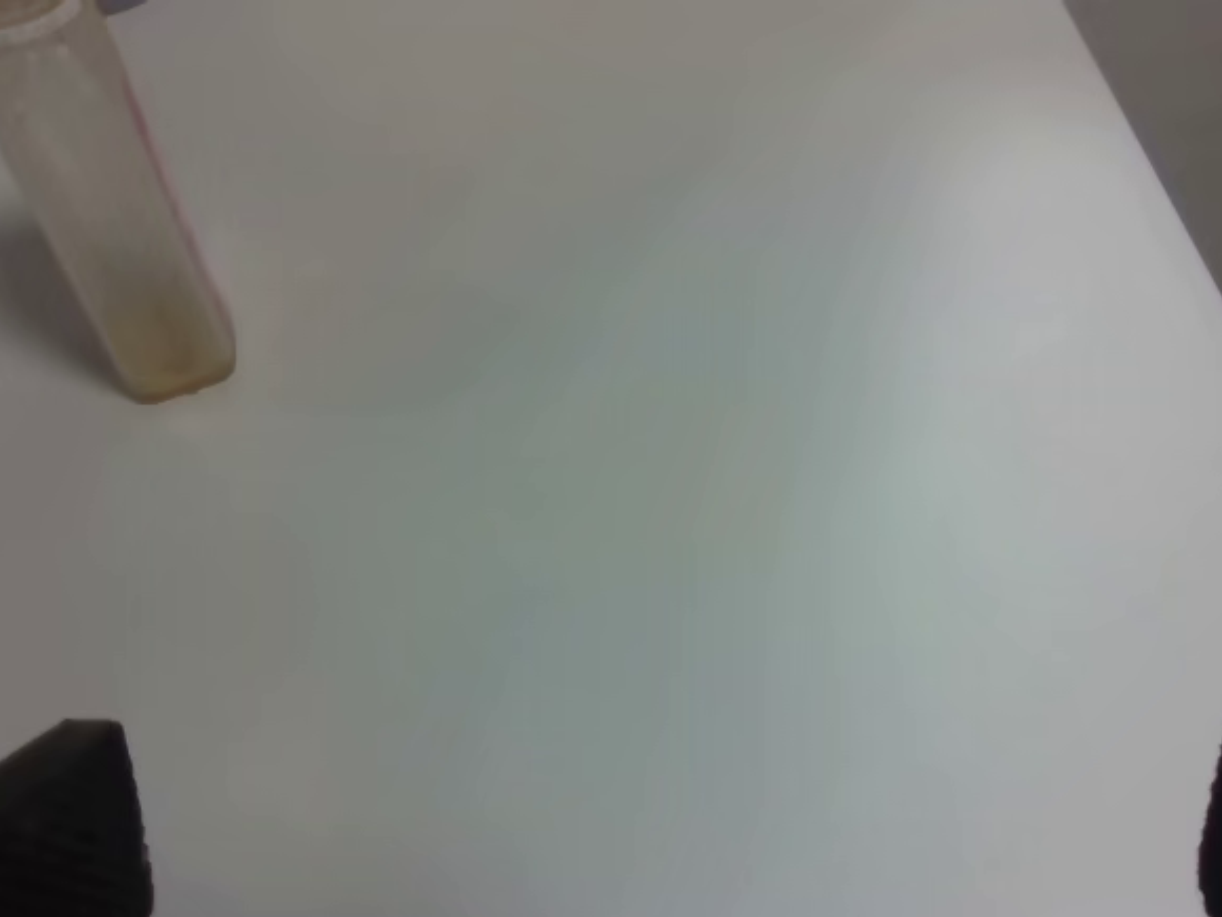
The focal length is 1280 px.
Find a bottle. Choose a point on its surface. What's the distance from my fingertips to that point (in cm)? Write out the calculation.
Where the fingertips would meet: pixel (677, 827), depth ≈ 12.0 cm
Bottle: pixel (53, 100), depth ≈ 36.2 cm
Forward = object depth − fingertip depth = 36.2 − 12.0 = 24.2 cm
Right of the fingertips ≈ -16.9 cm
Down from the fingertips ≈ -14.4 cm
Distance = √(forward² + right² + down²) = √(24.2² + (-16.9)² + (-14.4)²) = 32.8 cm
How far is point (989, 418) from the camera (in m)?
0.45
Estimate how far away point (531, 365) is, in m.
0.47
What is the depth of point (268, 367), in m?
0.47
